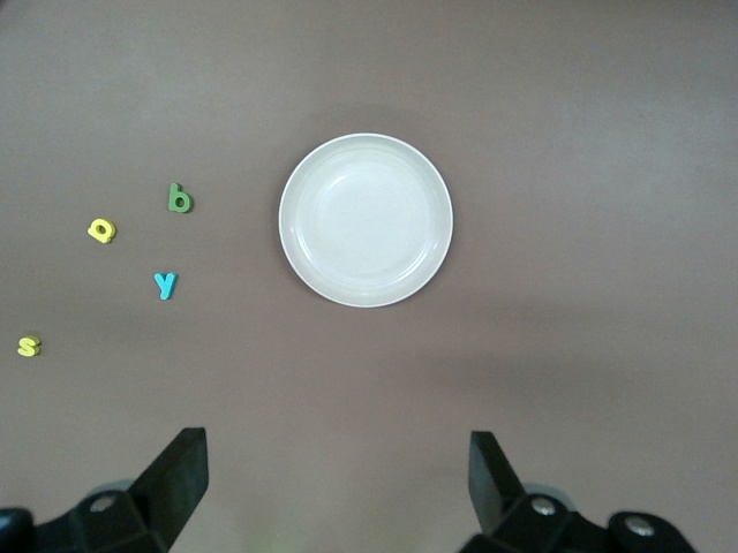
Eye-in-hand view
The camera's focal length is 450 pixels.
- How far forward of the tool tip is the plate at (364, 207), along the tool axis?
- 376 millimeters
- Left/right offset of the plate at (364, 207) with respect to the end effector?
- right 6 millimeters
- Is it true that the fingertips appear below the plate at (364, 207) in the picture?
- yes
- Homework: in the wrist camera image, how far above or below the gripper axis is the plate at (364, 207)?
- up 100 millimeters
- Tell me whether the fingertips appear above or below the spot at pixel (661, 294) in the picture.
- below
